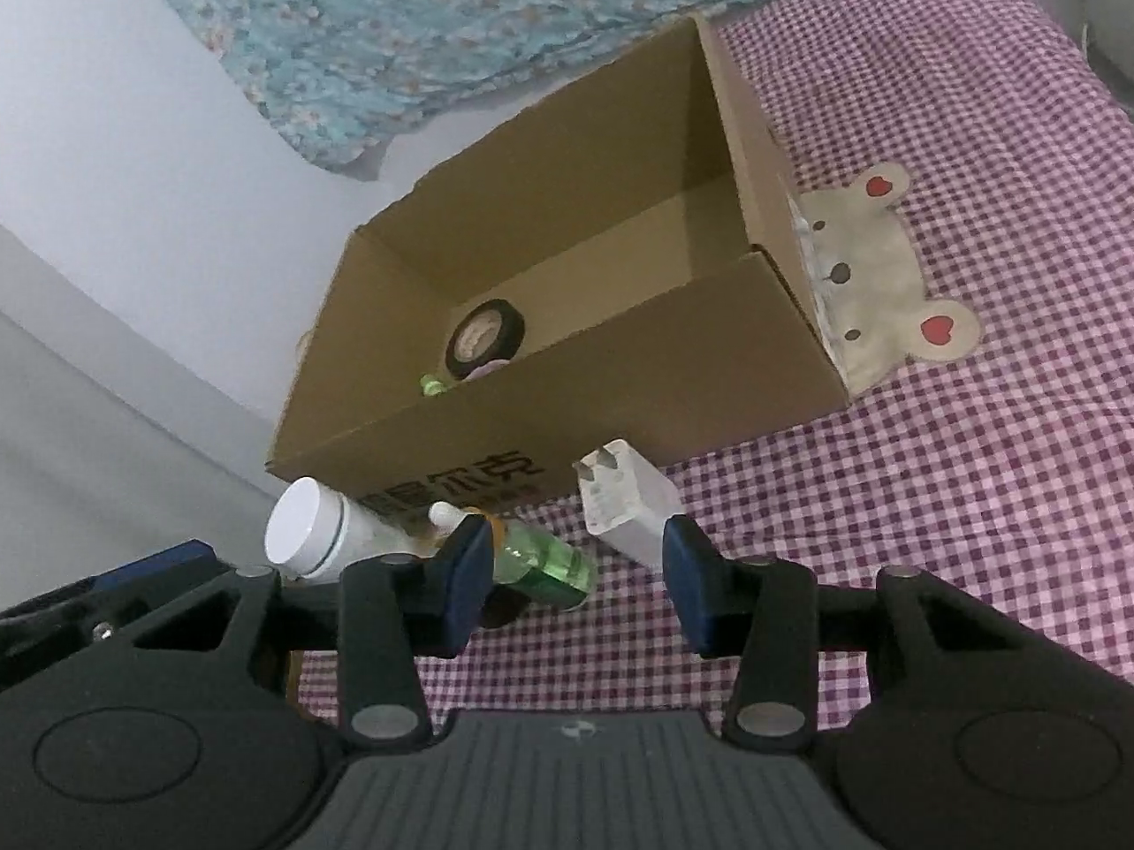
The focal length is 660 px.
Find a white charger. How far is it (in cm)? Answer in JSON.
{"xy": [627, 501], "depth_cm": 27.3}
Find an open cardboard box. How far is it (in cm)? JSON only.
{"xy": [584, 389], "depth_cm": 27.5}
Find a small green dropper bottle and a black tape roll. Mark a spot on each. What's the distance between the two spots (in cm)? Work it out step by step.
Small green dropper bottle: at (546, 563), depth ≈ 29.1 cm
Black tape roll: at (484, 327), depth ≈ 47.9 cm
Difference in the image plane ≈ 13.0 cm
Depth difference = 47.9 - 29.1 = 18.8 cm
Total distance = sqrt(difference in the image plane^2 + depth difference^2) = sqrt(13.0^2 + 18.8^2) = 22.9 cm
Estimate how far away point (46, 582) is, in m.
0.795
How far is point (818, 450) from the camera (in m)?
0.281
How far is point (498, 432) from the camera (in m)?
0.305
